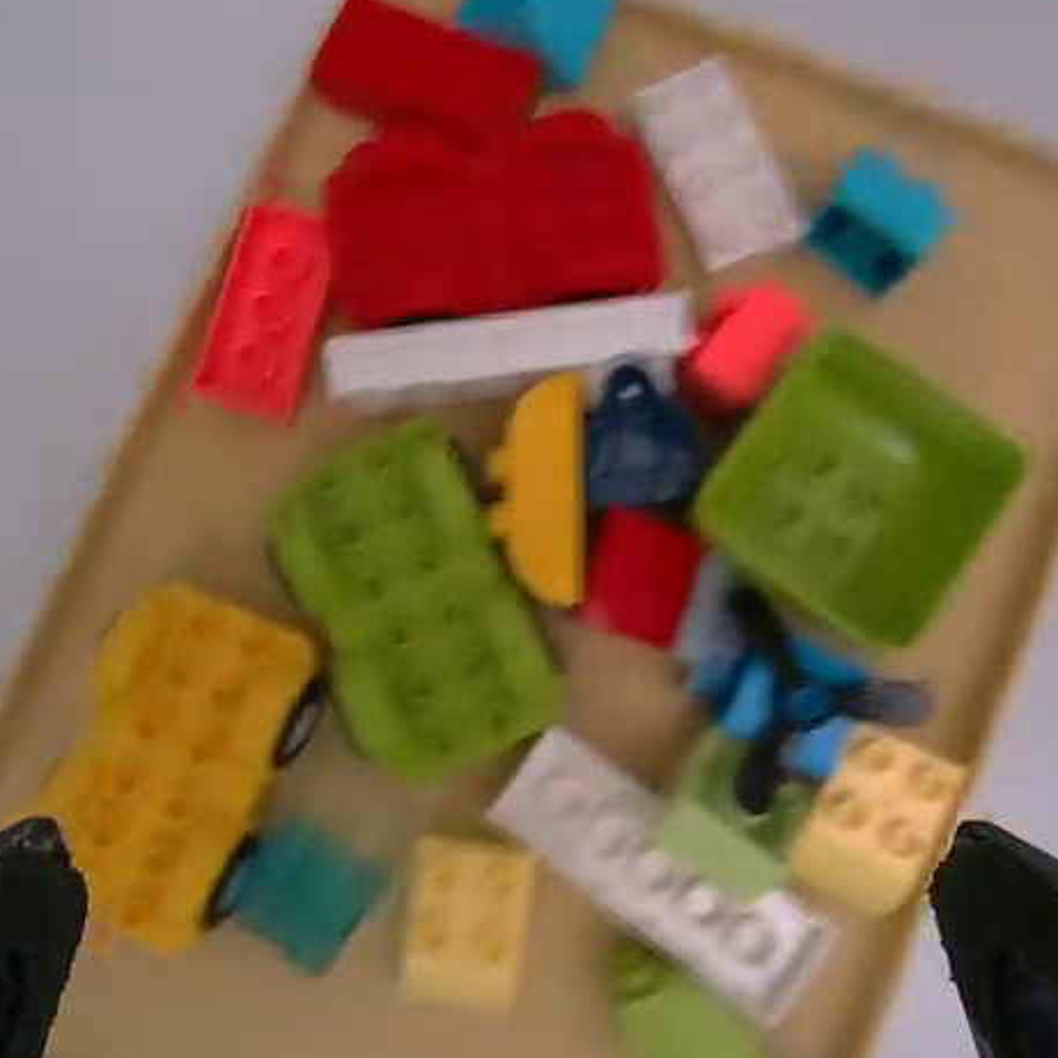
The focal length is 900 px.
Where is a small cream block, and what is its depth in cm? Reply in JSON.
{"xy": [462, 928], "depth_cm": 24.7}
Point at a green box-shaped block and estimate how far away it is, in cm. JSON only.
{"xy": [859, 494], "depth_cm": 24.9}
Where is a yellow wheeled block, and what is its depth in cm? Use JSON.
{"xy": [184, 747], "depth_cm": 25.3}
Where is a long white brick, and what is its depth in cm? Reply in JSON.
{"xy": [664, 868], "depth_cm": 25.1}
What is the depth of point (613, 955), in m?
0.26
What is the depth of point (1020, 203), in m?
0.28
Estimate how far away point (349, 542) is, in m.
0.26
